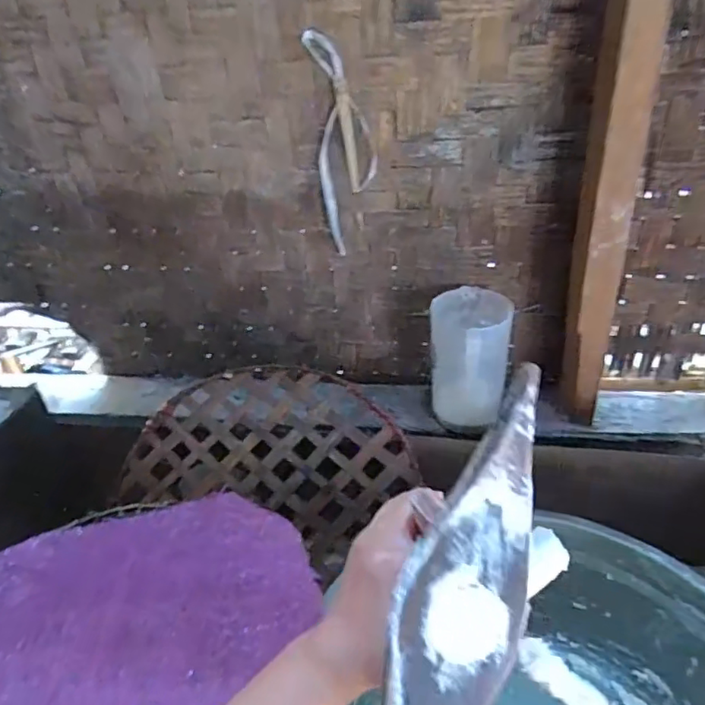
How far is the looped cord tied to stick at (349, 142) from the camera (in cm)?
73.3
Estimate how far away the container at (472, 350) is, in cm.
81.1
